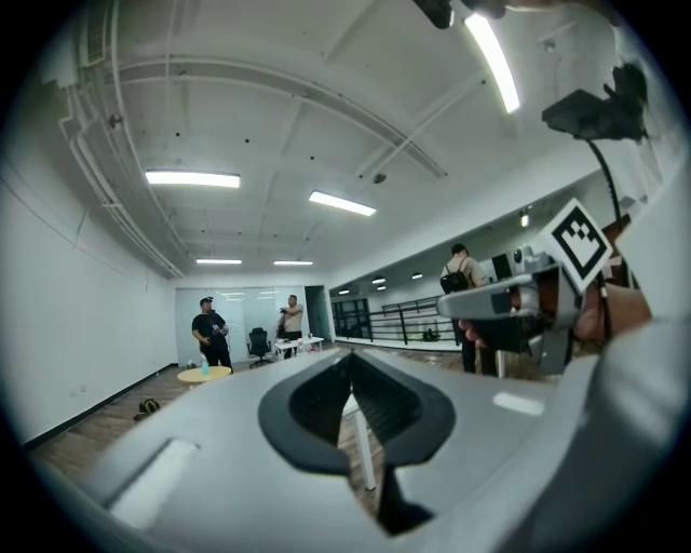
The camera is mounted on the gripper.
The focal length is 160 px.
Depth of the spot at pixel [267, 160] from the viewer, in feet? Digits only.

7.2

Could you estimate how far the spot at pixel [327, 267] is from the camera, in feet? Digits only.

20.8

Tell me the distance between the camera and the spot at pixel [356, 197]. Use feet. Digits only.

11.3

Order the spot at pixel [251, 314] and the spot at pixel [396, 166] by distance to the camera: which is closest?

spot at pixel [396, 166]

Tell me the distance between the camera and the spot at pixel [285, 239]. Use feet. Digits only.

16.6

How much distance lies between the spot at pixel [267, 160] and the spot at pixel [251, 314], point to point, in feet? Digits only.

14.6

Quick check: how far is the spot at pixel [285, 239] from the spot at pixel [396, 166], in feet? Digits only.

12.7

Guess how far the spot at pixel [388, 194] is from the lens. Use feet. Digits only.

11.6

